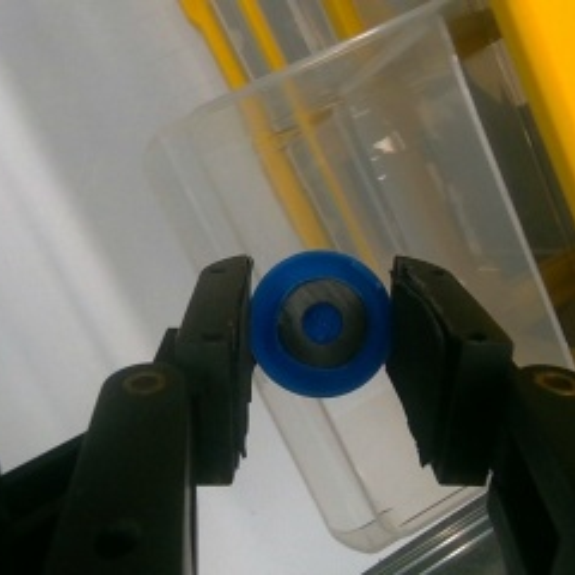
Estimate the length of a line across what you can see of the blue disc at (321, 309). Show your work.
True size ≈ 2.5 cm
Opposite edges: (321, 252), (321, 396)
Size in the image = 396 − 252 = 144 px
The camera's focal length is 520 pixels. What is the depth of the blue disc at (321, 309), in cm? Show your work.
Distance from the camera = focal length × true size ÷ size in the image = 520 × 2.5 ÷ 144 = 9.0 cm
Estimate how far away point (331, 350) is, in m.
0.090
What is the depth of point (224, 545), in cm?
43.5
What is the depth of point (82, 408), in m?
0.402
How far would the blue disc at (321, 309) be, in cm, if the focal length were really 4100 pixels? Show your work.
Distance from the camera = focal length × true size ÷ size in the image = 4100 × 2.5 ÷ 144 = 71.2 cm
